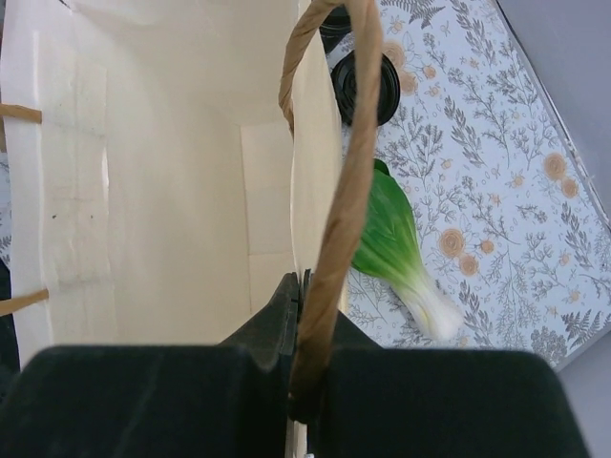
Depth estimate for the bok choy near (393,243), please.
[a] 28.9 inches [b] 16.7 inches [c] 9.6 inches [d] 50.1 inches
b
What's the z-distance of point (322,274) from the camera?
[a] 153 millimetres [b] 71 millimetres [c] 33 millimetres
b
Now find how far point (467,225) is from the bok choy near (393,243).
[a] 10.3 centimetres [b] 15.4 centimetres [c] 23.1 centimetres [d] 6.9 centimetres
b
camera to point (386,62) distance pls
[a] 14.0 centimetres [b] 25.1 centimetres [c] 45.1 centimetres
c
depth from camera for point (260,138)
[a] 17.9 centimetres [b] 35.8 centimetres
b
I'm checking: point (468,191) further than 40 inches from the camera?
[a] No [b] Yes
a
